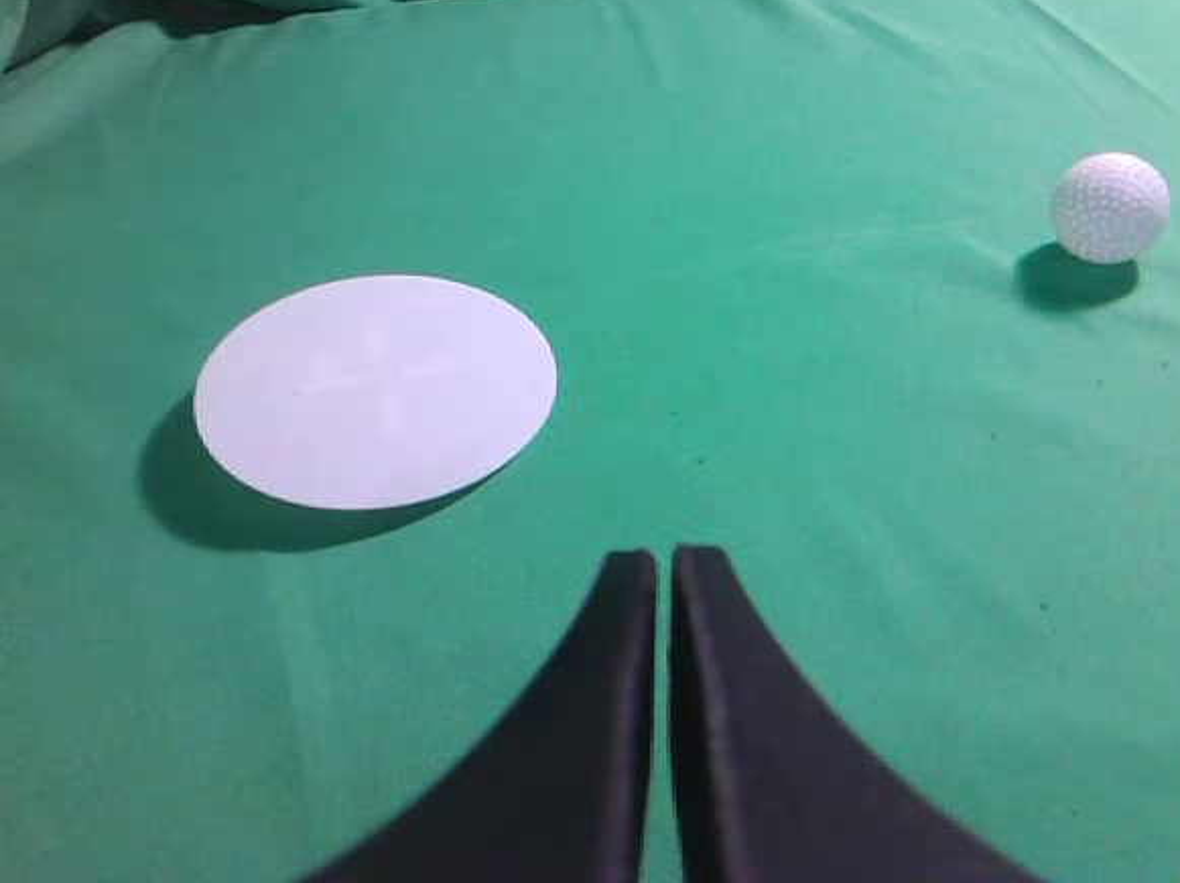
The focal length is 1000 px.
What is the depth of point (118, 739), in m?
0.255
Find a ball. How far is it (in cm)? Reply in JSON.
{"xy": [1111, 201], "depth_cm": 35.5}
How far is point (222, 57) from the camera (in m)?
0.613
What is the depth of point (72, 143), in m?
0.530
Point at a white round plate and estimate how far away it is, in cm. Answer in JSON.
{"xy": [368, 394], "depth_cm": 34.0}
